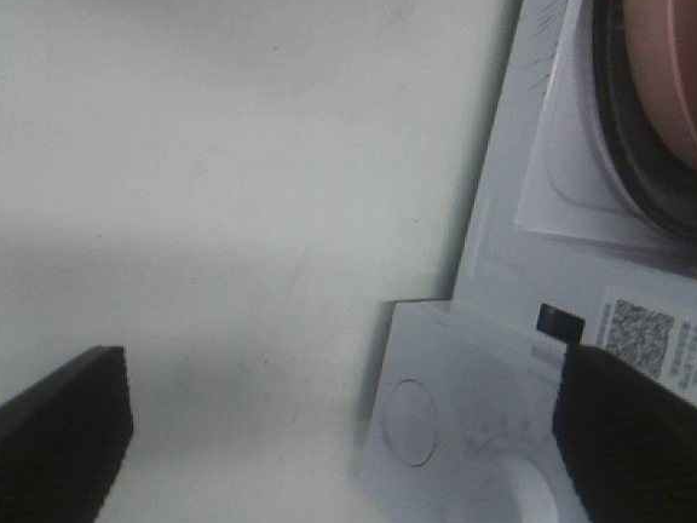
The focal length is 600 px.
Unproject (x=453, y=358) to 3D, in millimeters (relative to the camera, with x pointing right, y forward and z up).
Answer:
(42, 244, -39)

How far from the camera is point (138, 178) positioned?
0.740 ft

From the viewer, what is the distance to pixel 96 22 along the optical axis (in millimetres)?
206

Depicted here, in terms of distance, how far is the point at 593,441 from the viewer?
109 millimetres

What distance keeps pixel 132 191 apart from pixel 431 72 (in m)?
0.149

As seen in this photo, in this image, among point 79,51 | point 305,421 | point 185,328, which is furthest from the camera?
point 305,421

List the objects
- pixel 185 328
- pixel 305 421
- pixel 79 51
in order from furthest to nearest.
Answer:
pixel 305 421 → pixel 185 328 → pixel 79 51

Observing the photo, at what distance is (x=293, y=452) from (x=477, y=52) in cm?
21.5

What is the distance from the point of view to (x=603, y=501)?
10.7cm

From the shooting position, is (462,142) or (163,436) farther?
(462,142)

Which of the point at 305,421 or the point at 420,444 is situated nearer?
the point at 420,444

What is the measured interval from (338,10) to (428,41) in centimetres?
5.1

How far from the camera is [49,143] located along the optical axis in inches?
8.14

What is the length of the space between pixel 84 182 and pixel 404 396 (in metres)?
0.156

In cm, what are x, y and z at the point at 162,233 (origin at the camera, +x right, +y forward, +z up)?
(-7.3, 23.6, 1.1)

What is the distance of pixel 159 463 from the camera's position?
25.9cm

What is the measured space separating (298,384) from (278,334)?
0.029 m

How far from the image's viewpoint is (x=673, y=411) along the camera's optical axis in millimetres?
93

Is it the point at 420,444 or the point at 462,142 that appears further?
the point at 462,142

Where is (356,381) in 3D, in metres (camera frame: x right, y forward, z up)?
(0.004, 0.308, -0.061)

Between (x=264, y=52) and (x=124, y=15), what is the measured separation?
54 millimetres

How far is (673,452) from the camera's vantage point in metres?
0.086

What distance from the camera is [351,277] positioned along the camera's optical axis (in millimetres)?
291
